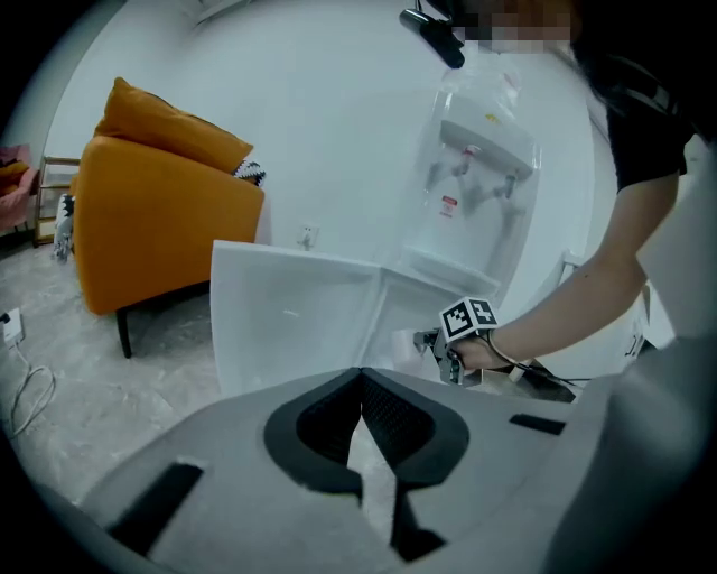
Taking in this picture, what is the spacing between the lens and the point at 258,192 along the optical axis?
0.624 metres

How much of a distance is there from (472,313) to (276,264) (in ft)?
1.012

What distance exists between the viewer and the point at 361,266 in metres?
0.314

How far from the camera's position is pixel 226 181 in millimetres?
443

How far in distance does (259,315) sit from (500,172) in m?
0.531

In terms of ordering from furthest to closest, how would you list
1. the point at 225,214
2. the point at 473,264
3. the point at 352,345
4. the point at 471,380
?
the point at 225,214, the point at 352,345, the point at 473,264, the point at 471,380

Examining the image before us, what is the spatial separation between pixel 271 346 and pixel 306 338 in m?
0.065

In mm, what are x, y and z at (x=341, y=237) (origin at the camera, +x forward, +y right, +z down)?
(677, -76, -203)

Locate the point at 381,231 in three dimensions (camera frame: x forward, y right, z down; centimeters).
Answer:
(65.4, 8.8, -22.0)

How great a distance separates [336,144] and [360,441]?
39.70 inches

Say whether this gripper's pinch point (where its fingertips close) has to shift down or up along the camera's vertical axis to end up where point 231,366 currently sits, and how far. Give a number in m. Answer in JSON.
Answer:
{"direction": "down", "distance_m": 0.055}

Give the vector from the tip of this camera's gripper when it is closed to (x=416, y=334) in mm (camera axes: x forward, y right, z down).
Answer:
(267, 125, 60)

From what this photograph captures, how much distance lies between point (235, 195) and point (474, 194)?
0.760 meters

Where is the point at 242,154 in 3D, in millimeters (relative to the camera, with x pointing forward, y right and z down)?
(473, -451, -510)

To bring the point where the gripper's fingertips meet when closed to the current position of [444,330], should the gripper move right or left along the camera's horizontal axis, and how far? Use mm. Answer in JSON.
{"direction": "right", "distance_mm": 148}

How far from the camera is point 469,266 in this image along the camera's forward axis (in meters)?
0.336

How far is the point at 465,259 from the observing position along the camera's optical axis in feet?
1.098

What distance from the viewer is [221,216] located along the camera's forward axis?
479 mm

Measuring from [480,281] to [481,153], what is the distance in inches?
11.06

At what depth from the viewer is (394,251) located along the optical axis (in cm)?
32.3

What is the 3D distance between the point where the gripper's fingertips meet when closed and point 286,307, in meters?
0.164

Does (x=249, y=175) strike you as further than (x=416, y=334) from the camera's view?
Yes

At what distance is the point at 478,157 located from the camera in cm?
26.5

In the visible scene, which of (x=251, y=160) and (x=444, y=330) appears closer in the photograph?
(x=444, y=330)

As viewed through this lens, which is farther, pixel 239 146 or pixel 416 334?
pixel 239 146

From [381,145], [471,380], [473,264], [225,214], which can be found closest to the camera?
[471,380]

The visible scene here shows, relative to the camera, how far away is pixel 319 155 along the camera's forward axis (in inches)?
23.58
